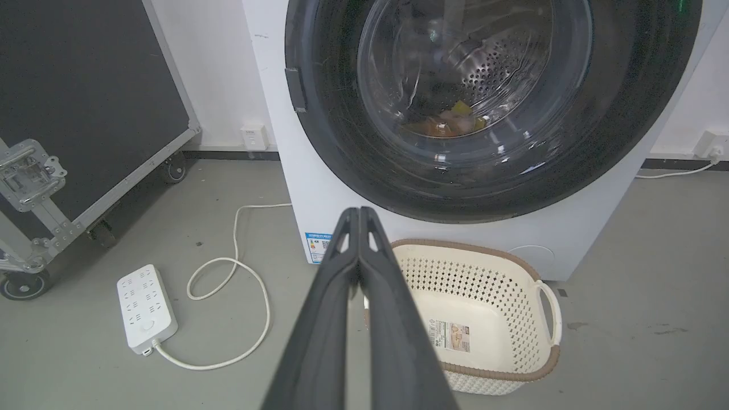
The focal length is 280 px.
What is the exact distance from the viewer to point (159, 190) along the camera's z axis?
1104 millimetres

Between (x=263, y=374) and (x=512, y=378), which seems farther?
(x=263, y=374)

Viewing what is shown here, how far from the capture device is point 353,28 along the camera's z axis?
0.38 metres

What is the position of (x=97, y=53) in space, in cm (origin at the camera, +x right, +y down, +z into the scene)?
(-72.5, -39.7, 71.9)

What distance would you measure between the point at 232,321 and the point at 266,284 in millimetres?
112

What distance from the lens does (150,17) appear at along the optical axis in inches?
34.62

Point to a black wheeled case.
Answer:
[86,102]

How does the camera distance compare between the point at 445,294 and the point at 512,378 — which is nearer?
the point at 512,378

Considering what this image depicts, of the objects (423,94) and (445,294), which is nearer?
(423,94)

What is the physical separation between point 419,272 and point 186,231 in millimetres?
754

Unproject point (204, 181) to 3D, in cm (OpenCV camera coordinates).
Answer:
(-64.7, -6.6, 112.7)

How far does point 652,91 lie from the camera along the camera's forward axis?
1.069ft

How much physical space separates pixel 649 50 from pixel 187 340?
93.2 cm

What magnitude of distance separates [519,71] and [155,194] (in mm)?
1268

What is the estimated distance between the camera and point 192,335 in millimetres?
618

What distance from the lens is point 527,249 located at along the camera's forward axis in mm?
578

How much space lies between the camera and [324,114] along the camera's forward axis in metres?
0.43

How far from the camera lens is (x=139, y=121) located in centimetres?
88.0
